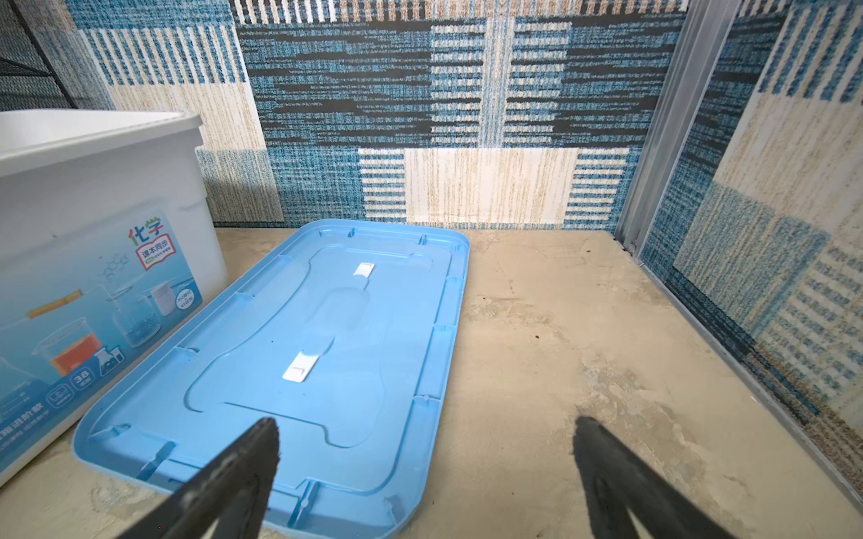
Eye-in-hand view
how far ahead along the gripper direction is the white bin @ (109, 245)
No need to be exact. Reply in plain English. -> Projected onto the approach axis, the distance from the fingertips to the white bin @ (109, 245) comes to 6 inches.
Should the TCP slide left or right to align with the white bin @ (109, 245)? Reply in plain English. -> In this image, the white bin @ (109, 245) sits on the gripper's left.
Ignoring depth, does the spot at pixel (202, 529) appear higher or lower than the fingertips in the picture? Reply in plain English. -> In the picture, the spot at pixel (202, 529) appears lower than the fingertips.
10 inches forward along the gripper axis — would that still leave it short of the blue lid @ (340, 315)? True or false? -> false
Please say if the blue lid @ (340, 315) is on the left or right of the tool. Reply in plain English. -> Relative to the end effector, the blue lid @ (340, 315) falls on the left.
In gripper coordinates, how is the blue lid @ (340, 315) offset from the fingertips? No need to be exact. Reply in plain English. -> Measured from the fingertips in the gripper frame, the blue lid @ (340, 315) lies 3 inches to the left, 4 inches down and 7 inches forward.
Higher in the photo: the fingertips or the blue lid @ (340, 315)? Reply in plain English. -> The blue lid @ (340, 315) is higher in the photo.
